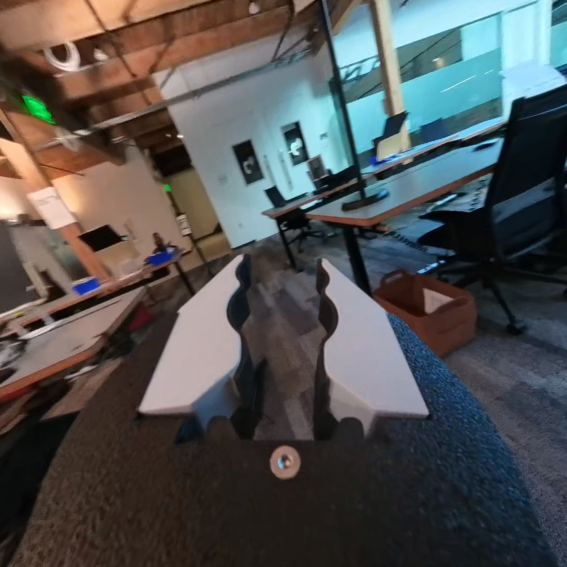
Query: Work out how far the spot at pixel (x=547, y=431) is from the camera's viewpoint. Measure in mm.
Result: roughly 864mm
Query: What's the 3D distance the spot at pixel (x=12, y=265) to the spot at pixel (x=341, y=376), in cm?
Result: roughly 186cm
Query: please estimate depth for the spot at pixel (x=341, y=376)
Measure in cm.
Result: roughly 7cm
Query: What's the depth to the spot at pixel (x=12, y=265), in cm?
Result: roughly 129cm
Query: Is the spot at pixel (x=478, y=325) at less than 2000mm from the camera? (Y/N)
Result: Y
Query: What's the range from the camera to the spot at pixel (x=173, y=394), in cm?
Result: roughly 7cm
